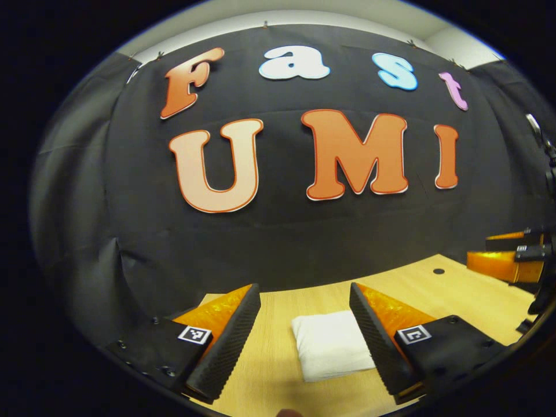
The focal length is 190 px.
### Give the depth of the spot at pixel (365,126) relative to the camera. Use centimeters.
The spot at pixel (365,126) sits 42.7 centimeters from the camera.

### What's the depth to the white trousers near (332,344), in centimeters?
From the viewpoint of this photo, the white trousers near (332,344) is 29.5 centimeters away.

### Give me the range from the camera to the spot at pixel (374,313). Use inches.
The depth of the spot at pixel (374,313) is 3.1 inches.

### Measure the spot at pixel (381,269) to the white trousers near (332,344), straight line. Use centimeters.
A string stretched from the spot at pixel (381,269) to the white trousers near (332,344) would measure 40.4 centimeters.

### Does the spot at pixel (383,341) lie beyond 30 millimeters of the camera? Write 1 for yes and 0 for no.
1

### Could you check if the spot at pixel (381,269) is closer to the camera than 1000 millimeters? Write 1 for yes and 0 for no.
1

